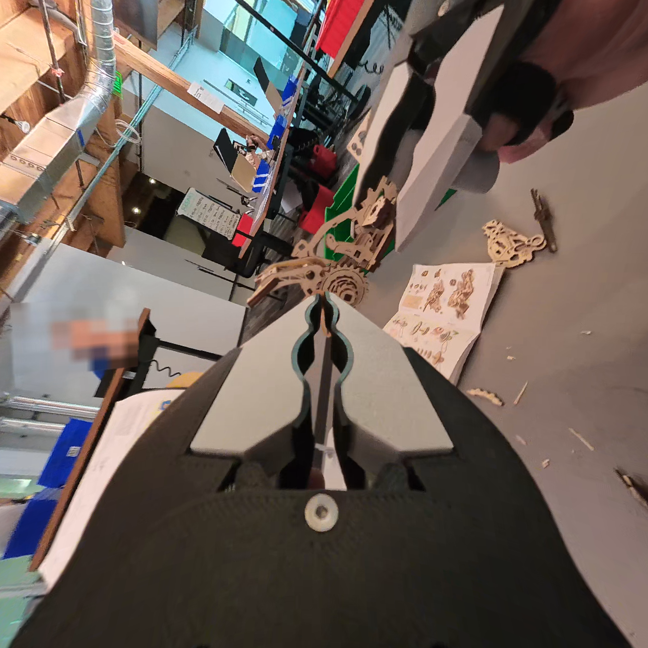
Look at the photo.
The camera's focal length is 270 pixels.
1. Need the closer of the spot at (25, 84) and the spot at (585, 266) to the camera.
spot at (585, 266)
2. depth of the spot at (394, 459)
[metres] Just the number.
0.06
3. Checking: how far is the spot at (52, 95) from my camera right now, in metres? Just the number.
3.53
